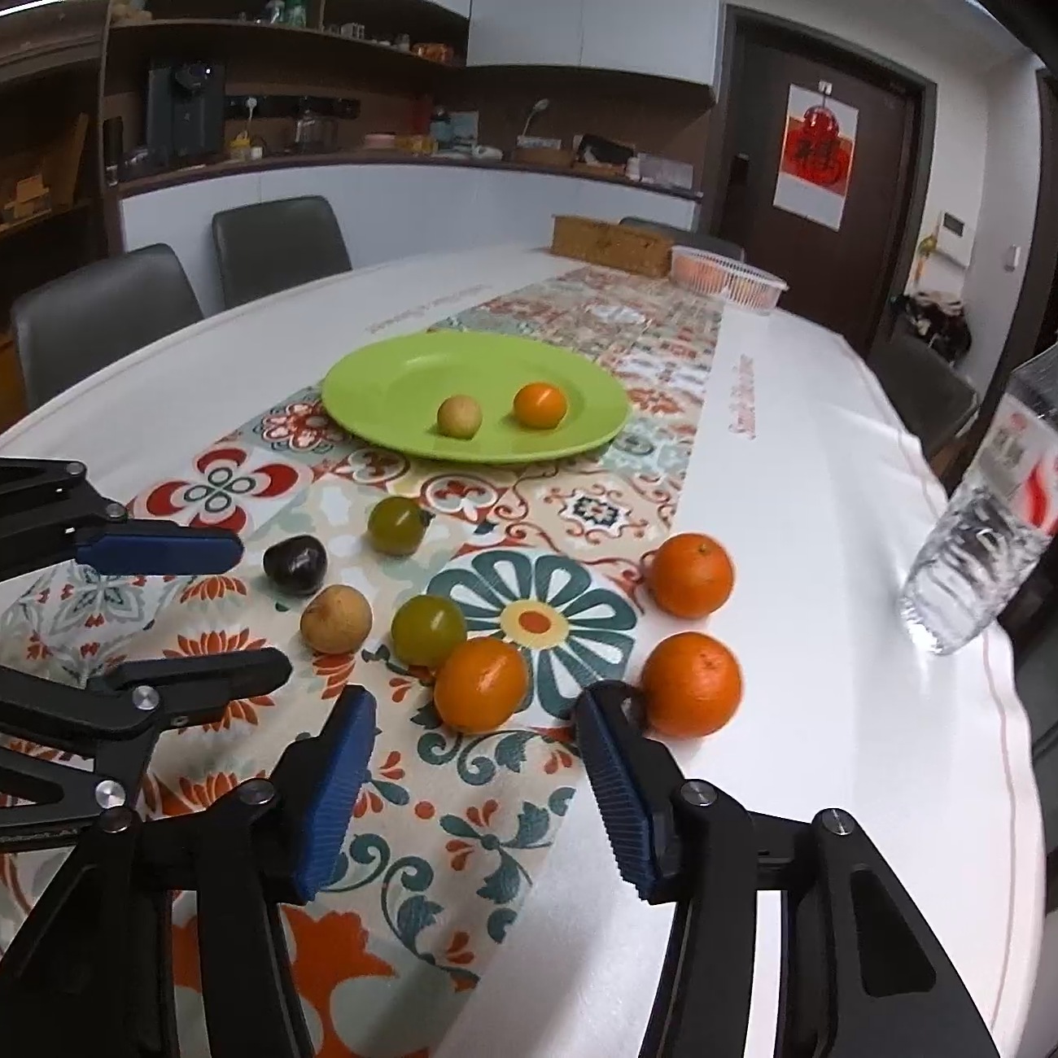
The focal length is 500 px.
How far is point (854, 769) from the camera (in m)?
0.157
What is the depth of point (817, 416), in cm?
43.0
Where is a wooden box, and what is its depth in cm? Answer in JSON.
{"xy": [612, 242], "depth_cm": 87.0}
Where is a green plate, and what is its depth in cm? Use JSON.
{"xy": [388, 391], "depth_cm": 34.7}
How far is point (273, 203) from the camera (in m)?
0.908
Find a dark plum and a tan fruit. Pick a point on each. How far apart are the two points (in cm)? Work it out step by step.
Dark plum: at (295, 564), depth ≈ 20.1 cm
Tan fruit: at (337, 619), depth ≈ 17.7 cm
Offset in the image plane ≈ 3.2 cm
Depth offset = 20.1 - 17.7 = 2.4 cm
Distance = √(offset in the image plane² + depth offset²) = √(3.2² + 2.4²) = 4.0 cm
